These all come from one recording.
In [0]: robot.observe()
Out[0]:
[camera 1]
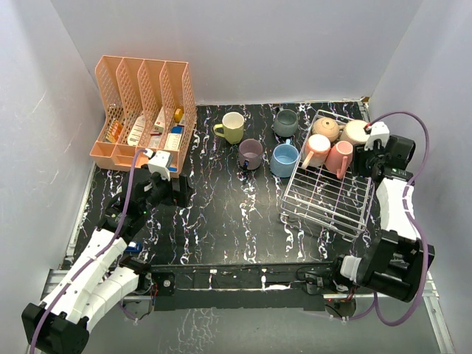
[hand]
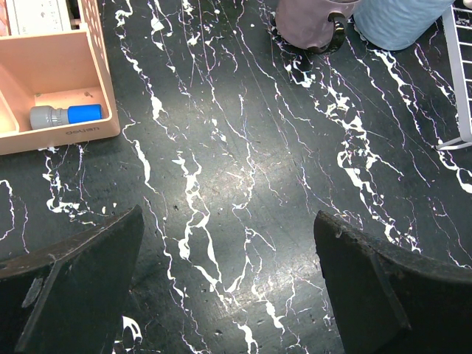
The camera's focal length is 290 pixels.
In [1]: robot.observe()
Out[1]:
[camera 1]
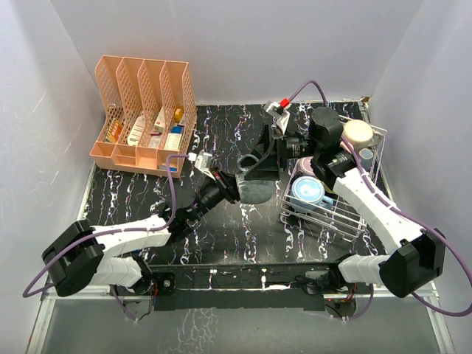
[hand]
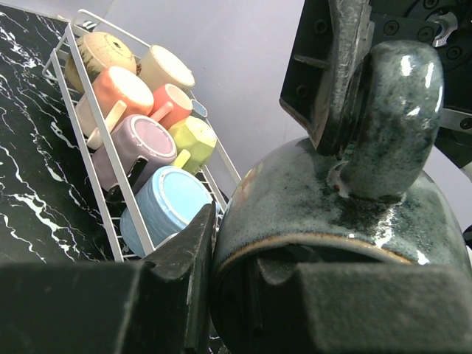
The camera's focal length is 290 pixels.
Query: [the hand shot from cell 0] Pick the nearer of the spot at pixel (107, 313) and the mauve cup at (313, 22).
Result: Between the spot at pixel (107, 313) and the mauve cup at (313, 22), the one closer to the camera is the spot at pixel (107, 313).
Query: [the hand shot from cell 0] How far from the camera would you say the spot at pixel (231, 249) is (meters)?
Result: From where the picture was taken, the spot at pixel (231, 249) is about 0.310 meters away.
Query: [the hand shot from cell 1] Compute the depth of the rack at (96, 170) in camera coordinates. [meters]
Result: The distance between the lens and the rack at (96, 170) is 0.376 meters.
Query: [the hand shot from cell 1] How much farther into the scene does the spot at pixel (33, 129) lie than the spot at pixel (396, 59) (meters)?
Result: The difference in camera distance, the spot at pixel (33, 129) minus the spot at pixel (396, 59), is 0.340 meters.
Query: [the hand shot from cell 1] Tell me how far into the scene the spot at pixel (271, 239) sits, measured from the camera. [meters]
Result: In camera coordinates, the spot at pixel (271, 239) has a depth of 0.082 meters.
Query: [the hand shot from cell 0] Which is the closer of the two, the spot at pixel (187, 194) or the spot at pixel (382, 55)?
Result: Looking at the spot at pixel (187, 194) and the spot at pixel (382, 55), what sits nearer the lens is the spot at pixel (187, 194).
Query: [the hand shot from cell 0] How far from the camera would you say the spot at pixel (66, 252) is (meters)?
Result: Along the camera's viewing axis, the spot at pixel (66, 252) is 0.087 meters out.
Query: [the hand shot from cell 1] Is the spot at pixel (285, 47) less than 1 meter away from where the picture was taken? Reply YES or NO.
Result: YES
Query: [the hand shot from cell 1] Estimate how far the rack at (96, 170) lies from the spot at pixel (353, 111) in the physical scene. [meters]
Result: In the real scene, the spot at pixel (353, 111) and the rack at (96, 170) are separated by 0.362 meters, point to point.
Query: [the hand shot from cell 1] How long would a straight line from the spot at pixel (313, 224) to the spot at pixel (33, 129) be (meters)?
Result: From the spot at pixel (313, 224) to the spot at pixel (33, 129) it is 0.460 meters.
